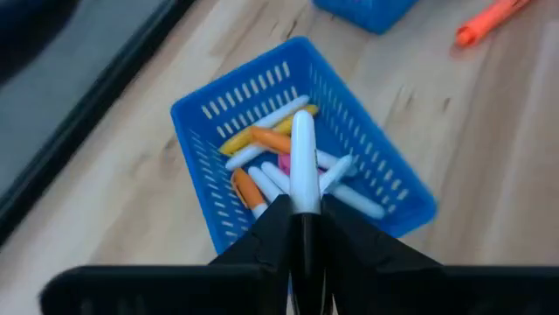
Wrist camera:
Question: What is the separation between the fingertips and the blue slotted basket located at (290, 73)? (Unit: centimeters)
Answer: 14

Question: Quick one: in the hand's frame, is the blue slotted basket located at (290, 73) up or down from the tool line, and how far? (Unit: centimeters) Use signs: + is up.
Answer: 4

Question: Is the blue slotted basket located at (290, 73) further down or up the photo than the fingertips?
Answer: up

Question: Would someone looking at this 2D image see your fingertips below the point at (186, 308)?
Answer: no

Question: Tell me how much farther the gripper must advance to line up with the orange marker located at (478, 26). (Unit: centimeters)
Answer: 16

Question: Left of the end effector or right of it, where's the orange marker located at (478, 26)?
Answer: right

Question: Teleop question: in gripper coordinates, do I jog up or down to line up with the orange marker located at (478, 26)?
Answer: up

